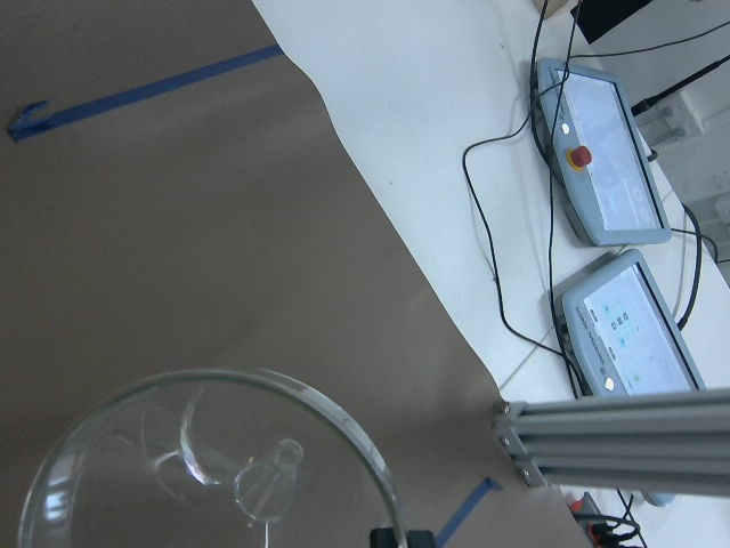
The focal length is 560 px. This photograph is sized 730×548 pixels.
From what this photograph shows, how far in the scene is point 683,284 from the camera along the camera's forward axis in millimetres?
938

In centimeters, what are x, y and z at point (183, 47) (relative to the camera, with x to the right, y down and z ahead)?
(-16.8, -16.6, 40.8)

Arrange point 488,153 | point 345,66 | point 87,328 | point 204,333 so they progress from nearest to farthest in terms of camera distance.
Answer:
point 87,328 → point 204,333 → point 345,66 → point 488,153

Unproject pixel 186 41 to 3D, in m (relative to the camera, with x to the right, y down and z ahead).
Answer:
(-0.167, -0.171, 0.410)

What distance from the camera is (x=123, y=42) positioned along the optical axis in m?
0.382

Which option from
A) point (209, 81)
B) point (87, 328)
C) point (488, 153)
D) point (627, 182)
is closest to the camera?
point (87, 328)

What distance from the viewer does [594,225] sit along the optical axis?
0.784 meters

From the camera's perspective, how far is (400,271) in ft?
1.528

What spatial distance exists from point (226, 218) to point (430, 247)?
0.900 ft

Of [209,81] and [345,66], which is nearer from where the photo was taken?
[209,81]

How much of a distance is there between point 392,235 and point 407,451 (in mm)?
174

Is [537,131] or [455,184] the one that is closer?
[455,184]

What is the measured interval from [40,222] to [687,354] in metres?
0.819

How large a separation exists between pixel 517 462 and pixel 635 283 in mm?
417

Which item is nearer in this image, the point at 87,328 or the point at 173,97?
the point at 87,328

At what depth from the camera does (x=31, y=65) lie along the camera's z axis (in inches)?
13.48

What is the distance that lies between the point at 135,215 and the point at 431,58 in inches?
18.92

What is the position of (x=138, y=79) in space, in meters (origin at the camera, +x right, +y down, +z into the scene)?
(-0.188, -0.133, 0.380)

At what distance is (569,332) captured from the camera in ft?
2.247

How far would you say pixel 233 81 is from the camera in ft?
1.388

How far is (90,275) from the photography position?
0.329 meters

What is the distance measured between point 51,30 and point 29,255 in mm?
154

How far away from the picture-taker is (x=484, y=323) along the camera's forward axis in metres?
0.632
